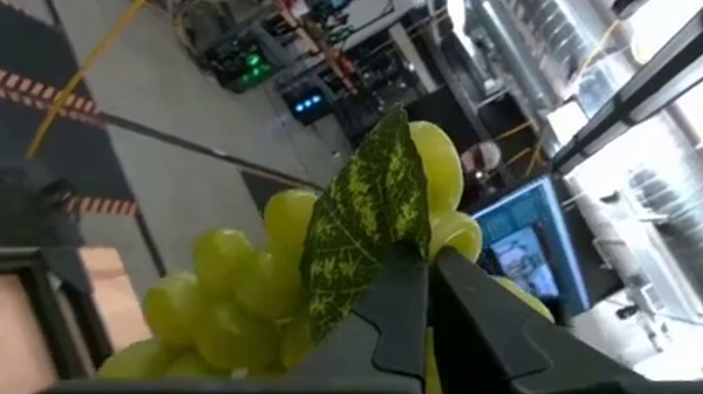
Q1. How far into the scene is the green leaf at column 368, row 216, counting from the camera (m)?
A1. 0.118

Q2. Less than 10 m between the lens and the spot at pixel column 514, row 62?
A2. yes

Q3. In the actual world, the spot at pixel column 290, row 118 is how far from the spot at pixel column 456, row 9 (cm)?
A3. 213.3

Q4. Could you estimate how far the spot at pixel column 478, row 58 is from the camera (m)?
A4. 5.203

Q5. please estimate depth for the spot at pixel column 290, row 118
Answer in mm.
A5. 6015

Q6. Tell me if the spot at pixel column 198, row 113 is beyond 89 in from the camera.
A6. yes

